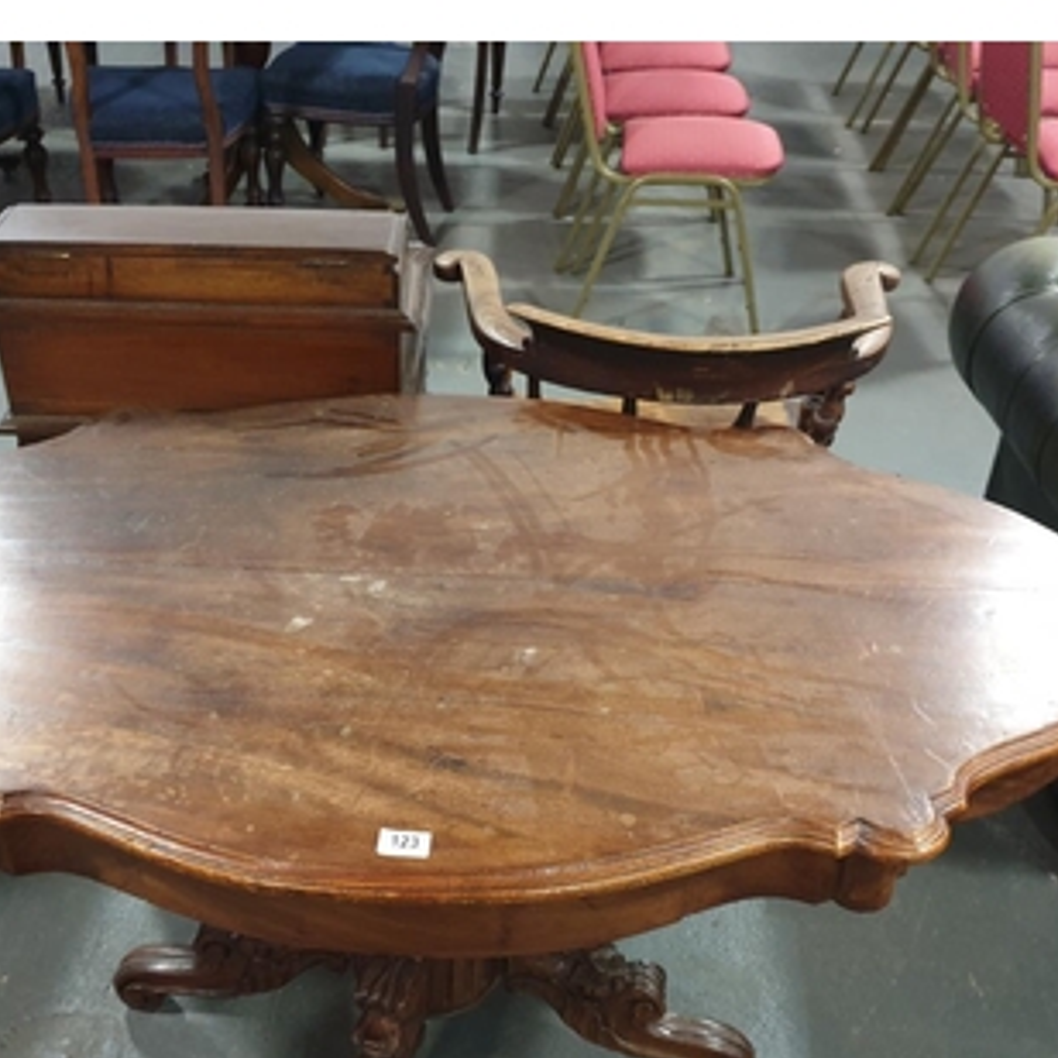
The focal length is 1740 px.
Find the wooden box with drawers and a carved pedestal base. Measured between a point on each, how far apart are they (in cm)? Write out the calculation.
Wooden box with drawers: pixel (197, 307), depth ≈ 220.4 cm
Carved pedestal base: pixel (396, 1045), depth ≈ 200.6 cm
Offset across the image ≈ 92.9 cm
Depth offset = 220.4 − 200.6 = 19.8 cm
Total distance = √(offset across the image² + depth offset²) = √(92.9² + 19.8²) = 95.0 cm
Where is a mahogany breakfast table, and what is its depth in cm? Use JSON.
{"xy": [441, 695], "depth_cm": 166.8}
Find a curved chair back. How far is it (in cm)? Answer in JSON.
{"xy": [685, 358], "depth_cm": 202.5}
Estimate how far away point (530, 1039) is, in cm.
225.6
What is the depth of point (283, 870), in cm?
151.0
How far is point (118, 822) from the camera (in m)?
1.543
